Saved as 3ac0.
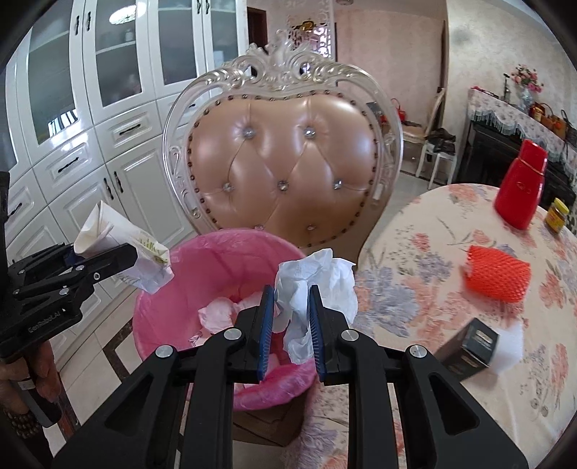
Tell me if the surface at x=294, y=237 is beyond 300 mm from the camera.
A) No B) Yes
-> B)
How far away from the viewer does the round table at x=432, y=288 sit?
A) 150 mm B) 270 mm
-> B)
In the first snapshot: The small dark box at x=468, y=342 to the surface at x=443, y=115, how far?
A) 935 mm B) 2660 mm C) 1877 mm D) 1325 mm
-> B)
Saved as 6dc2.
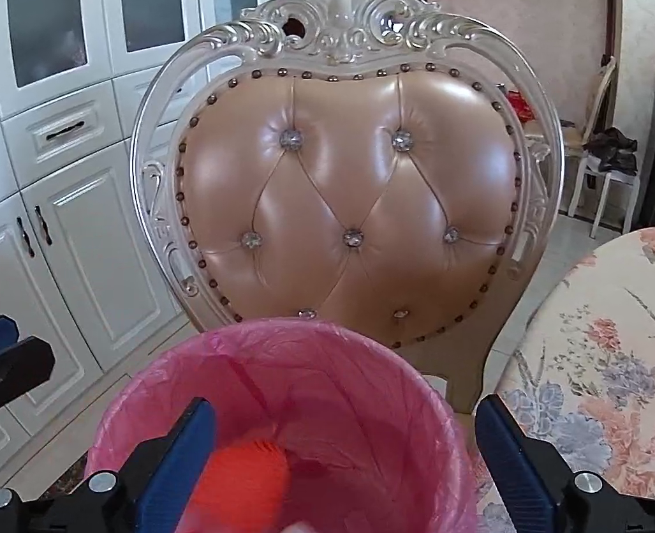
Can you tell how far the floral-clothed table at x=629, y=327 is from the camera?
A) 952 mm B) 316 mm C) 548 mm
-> B)
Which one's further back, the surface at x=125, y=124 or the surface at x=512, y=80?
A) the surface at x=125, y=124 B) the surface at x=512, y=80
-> A)
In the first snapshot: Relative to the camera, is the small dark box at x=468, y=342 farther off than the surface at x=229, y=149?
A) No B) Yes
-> A)
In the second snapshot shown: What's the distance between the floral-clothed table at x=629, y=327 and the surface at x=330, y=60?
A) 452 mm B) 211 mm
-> A)
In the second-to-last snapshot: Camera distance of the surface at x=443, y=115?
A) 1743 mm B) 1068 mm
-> A)
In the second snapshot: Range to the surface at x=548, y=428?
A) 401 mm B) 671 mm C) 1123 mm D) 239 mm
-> D)
